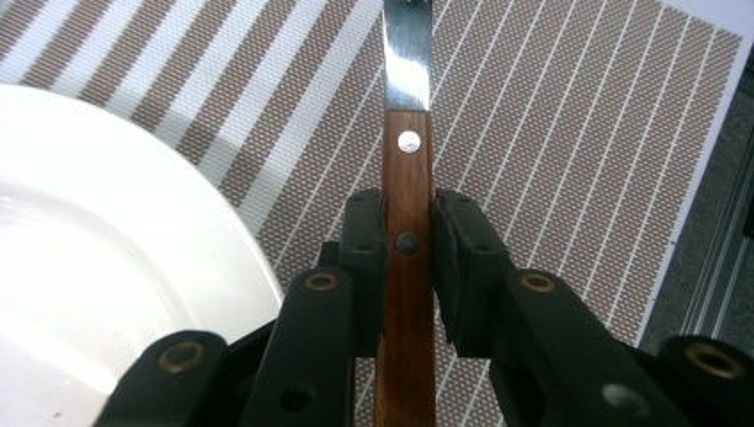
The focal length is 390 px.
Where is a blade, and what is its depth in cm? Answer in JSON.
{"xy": [409, 38], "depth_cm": 10.0}
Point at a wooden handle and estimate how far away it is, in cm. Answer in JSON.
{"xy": [404, 383], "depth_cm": 9.0}
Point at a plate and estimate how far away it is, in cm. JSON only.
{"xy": [134, 264], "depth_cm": 13.2}
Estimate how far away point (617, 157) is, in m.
0.166
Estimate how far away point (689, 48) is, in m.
0.177
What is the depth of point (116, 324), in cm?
13.5
